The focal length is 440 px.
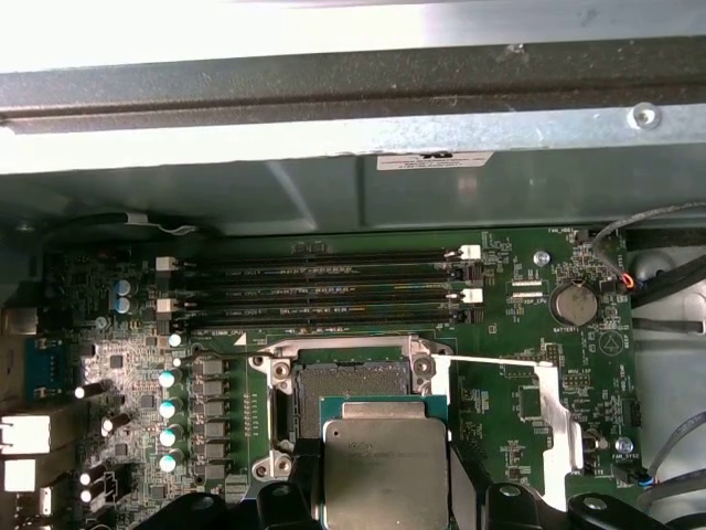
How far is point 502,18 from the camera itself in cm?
24.9

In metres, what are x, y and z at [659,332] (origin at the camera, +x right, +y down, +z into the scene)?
(0.164, 0.033, 0.232)

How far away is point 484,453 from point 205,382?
0.144m

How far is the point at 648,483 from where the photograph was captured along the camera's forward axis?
0.637 ft

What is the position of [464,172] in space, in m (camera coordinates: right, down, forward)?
(0.033, -0.029, 0.130)

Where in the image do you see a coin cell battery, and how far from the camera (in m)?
[570,305], 0.214 m

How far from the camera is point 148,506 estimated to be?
222mm

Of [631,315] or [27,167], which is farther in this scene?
[631,315]

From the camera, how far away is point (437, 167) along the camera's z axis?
125mm

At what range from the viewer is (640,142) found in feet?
0.249

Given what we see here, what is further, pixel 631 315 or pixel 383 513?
pixel 631 315

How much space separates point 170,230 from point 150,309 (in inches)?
1.89

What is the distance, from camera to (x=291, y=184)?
138 millimetres

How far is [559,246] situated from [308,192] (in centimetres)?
14.4

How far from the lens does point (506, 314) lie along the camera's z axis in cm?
22.1

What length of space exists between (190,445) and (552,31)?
30.1 cm

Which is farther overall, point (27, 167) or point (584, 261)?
point (584, 261)

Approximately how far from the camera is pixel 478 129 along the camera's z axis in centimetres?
7.7
